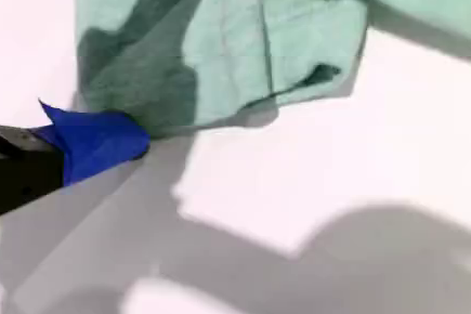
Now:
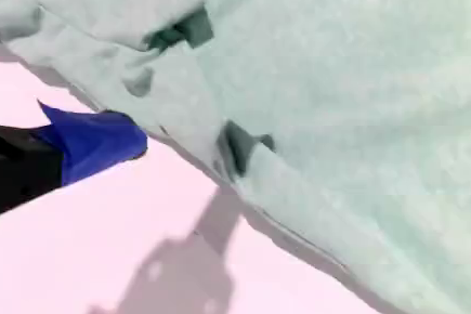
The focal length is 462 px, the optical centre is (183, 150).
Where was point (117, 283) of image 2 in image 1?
out of view
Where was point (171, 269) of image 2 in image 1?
out of view
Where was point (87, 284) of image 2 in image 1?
out of view
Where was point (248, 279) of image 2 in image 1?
out of view
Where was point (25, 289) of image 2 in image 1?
out of view
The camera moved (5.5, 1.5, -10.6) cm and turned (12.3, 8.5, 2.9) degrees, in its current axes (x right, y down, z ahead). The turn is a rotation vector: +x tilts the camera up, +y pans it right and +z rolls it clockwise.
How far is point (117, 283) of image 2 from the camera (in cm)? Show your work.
In image 1: out of view, so can't triangulate
Estimated depth ≈ 17.7 cm
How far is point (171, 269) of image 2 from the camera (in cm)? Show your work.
In image 1: out of view, so can't triangulate
Estimated depth ≈ 16.8 cm
